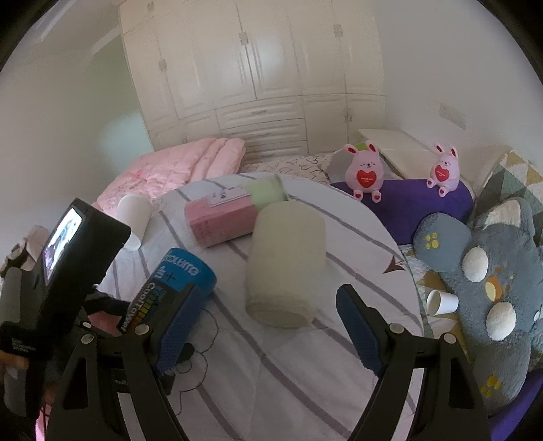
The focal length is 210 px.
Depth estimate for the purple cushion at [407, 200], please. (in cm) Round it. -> 52
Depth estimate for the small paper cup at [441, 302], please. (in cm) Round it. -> 37
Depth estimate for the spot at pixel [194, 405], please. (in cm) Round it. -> 13
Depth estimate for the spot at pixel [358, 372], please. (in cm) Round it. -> 13
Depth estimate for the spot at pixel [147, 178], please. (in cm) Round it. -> 104
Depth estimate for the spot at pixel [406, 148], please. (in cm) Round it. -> 101
